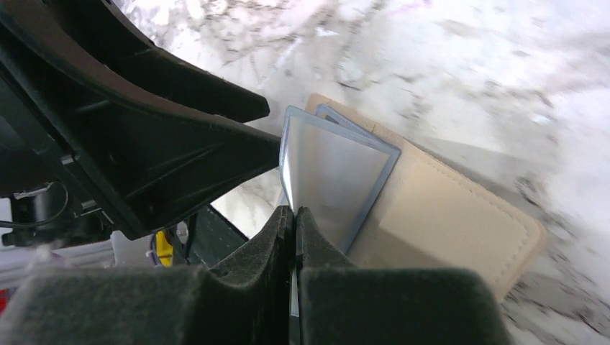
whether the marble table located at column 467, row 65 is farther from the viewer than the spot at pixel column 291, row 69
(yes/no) no
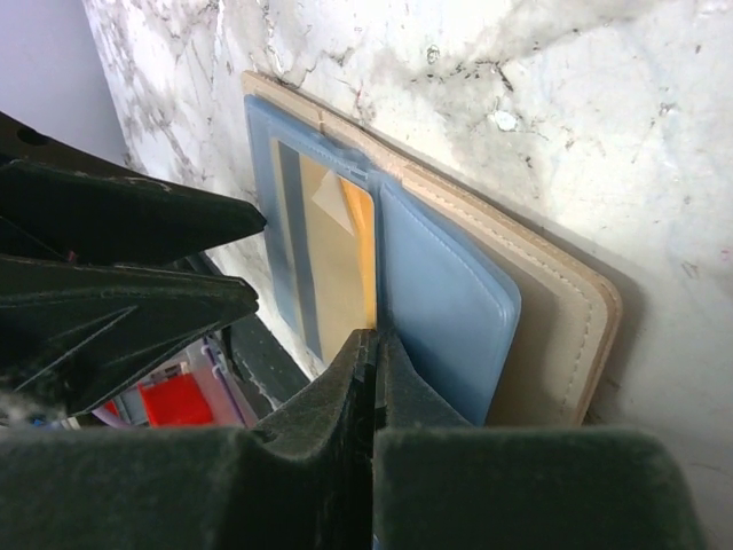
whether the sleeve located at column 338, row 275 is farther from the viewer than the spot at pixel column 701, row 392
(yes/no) yes
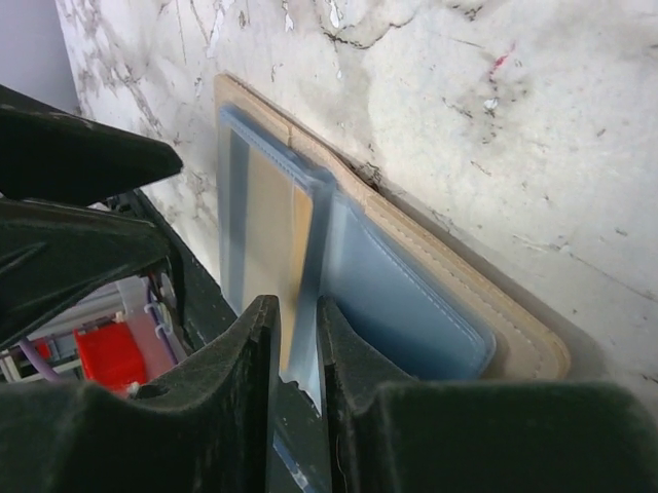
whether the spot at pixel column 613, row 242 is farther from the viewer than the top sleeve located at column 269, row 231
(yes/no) no
